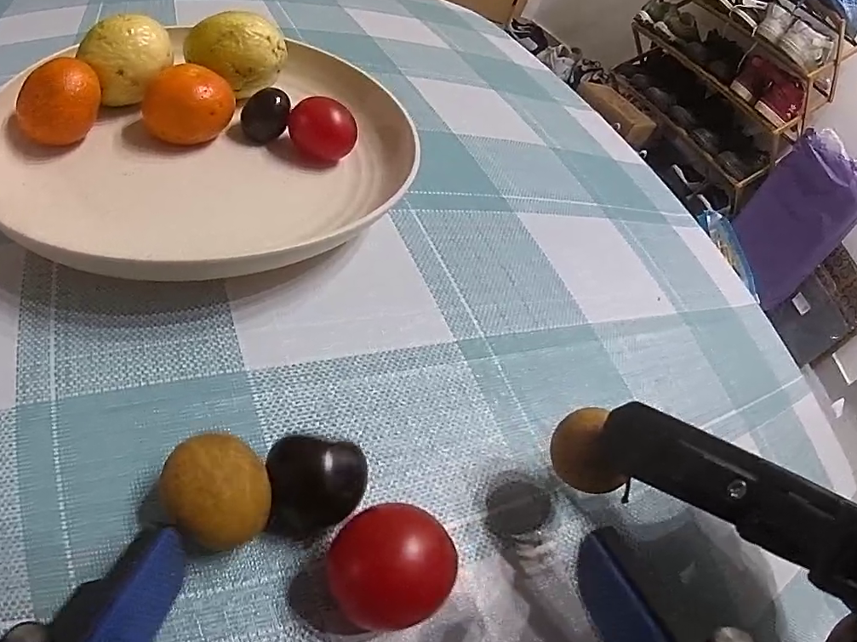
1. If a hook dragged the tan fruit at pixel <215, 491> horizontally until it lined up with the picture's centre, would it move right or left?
right
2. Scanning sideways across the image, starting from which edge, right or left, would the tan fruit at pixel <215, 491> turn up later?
right
